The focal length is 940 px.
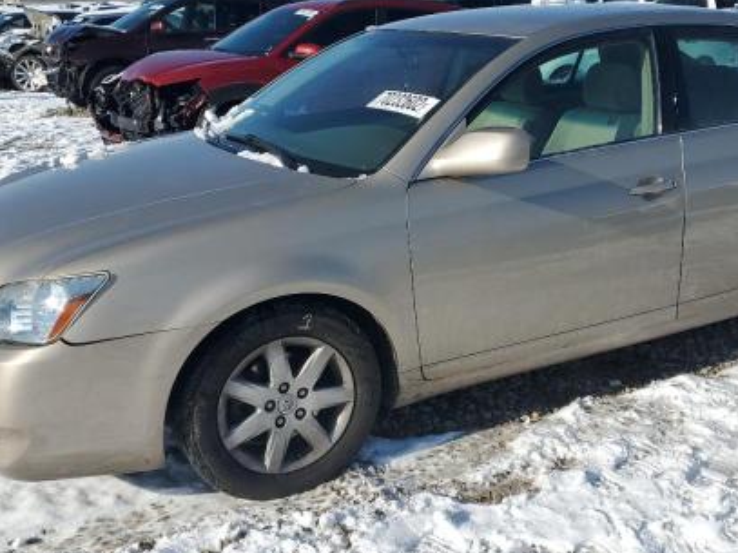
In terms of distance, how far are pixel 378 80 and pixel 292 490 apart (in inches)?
67.6

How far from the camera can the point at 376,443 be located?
12.0 feet

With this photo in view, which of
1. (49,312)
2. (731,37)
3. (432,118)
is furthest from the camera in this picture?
(731,37)

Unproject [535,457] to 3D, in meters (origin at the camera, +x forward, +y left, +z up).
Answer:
(3.48, -0.62, -0.68)

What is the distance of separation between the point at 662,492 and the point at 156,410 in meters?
1.72

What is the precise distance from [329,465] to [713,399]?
5.56 ft

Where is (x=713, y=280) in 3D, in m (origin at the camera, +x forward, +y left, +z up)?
(3.99, -1.49, -0.02)

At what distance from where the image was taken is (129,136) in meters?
8.72

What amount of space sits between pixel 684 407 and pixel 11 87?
16.6 meters

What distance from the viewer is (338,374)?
3291 millimetres

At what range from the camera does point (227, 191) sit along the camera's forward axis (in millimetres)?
3328

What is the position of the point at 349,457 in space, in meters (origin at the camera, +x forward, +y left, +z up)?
(3.38, 0.07, -0.65)

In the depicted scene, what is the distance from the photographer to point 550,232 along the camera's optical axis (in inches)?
138

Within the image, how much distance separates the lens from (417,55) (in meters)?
3.97

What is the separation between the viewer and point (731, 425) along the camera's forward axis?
145 inches

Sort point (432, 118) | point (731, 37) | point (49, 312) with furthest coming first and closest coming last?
1. point (731, 37)
2. point (432, 118)
3. point (49, 312)

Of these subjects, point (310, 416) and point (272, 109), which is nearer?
point (310, 416)

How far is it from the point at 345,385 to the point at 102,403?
2.65 feet

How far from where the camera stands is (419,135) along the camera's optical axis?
3.43 meters

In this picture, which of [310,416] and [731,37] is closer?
[310,416]

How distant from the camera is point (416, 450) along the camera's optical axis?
3604 mm

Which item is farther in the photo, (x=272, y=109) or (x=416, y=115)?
(x=272, y=109)

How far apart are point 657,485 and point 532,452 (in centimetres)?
49
